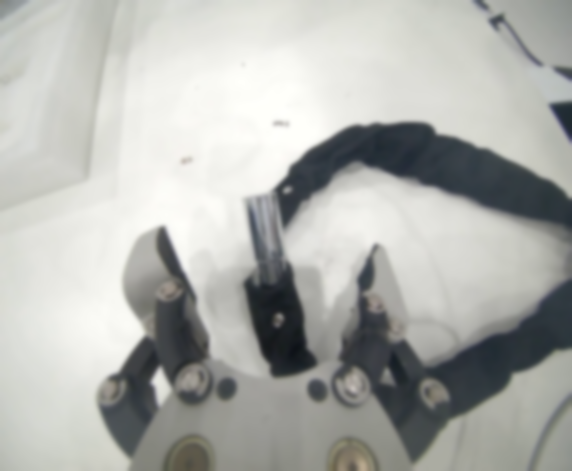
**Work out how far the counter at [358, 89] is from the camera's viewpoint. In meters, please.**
That's 0.163 metres.

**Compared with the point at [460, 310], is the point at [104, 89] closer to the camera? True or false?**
False

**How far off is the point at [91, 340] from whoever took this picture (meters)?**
Around 0.148 metres.

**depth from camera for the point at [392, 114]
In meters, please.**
0.153 metres.

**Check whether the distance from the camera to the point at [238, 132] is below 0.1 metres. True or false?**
False

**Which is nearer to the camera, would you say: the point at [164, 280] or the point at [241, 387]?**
Looks like the point at [241, 387].

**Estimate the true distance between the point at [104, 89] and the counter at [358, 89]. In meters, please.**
Approximately 0.253 metres.

